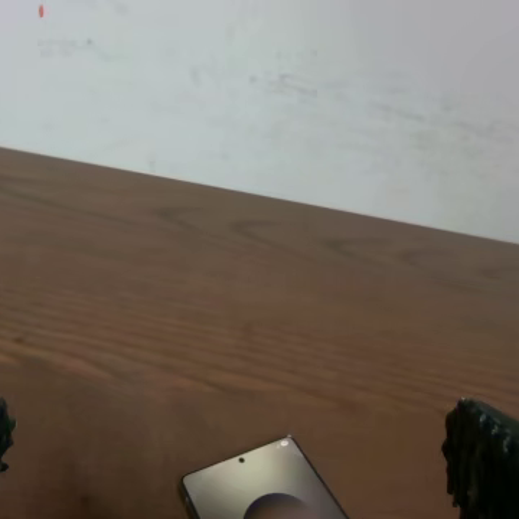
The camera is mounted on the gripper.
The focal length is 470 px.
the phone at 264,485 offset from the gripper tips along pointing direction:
11 centimeters.
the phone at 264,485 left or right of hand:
Right.
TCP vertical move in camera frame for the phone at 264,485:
Down.
